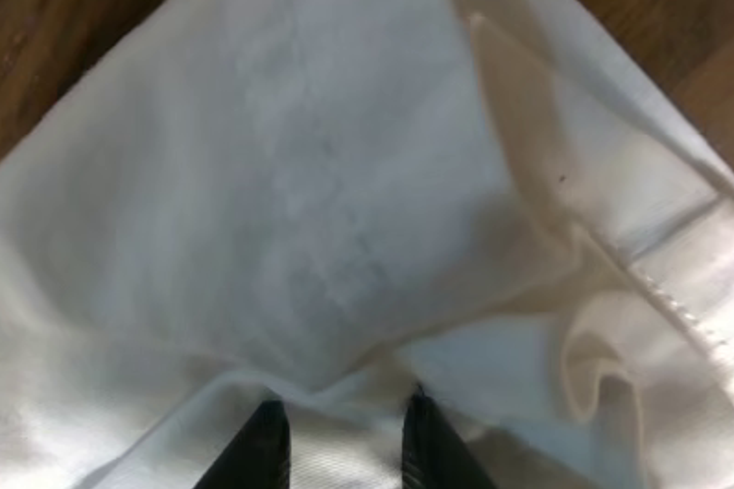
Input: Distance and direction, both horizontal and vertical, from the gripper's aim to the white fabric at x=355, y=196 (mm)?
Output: 1 mm right and 42 mm up
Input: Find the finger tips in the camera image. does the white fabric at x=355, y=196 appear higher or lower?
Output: higher
